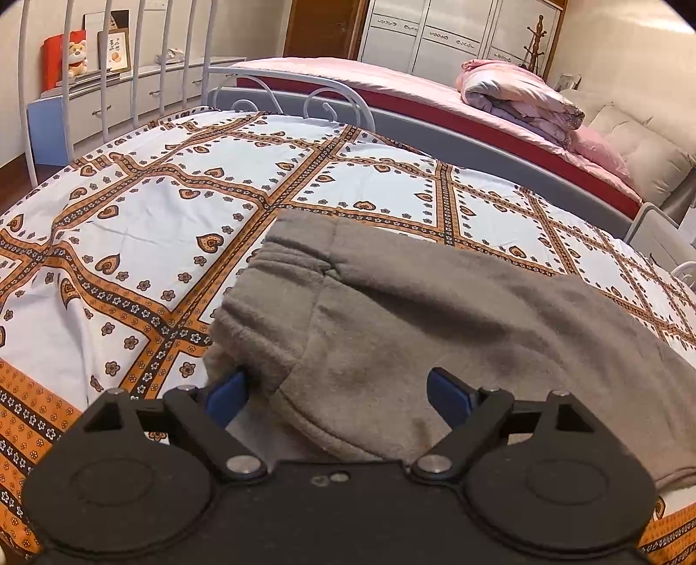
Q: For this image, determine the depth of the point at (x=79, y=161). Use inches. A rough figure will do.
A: 14 inches
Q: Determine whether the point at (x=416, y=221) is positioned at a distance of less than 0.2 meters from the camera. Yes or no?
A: No
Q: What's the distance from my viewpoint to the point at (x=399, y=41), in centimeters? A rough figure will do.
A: 276 centimeters
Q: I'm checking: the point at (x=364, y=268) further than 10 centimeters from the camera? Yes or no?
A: Yes
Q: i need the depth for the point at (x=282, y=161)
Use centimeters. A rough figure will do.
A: 42 centimeters
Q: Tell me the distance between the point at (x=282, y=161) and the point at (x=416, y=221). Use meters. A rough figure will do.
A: 0.21 meters
